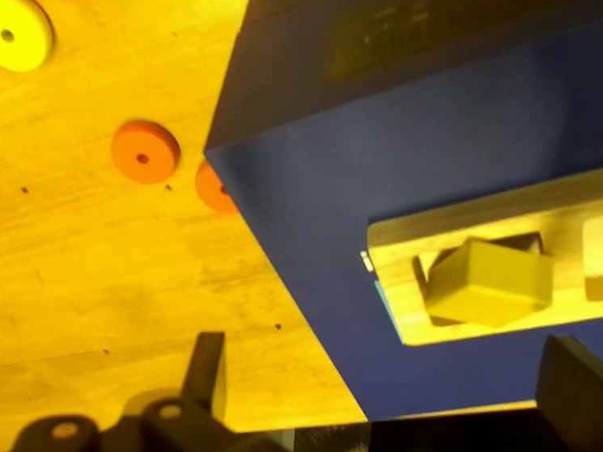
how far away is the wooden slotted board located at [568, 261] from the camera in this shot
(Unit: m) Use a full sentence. The range from the camera to the wooden slotted board located at [568, 261] is 0.187 meters.
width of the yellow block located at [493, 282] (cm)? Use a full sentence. The width of the yellow block located at [493, 282] is 3.8 centimeters.
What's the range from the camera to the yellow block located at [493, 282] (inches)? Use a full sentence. The distance between the lens and the yellow block located at [493, 282] is 6.9 inches.
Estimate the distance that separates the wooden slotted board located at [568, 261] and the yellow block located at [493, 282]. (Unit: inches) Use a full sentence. The Euclidean distance from the wooden slotted board located at [568, 261] to the yellow block located at [493, 282] measures 1.3 inches.
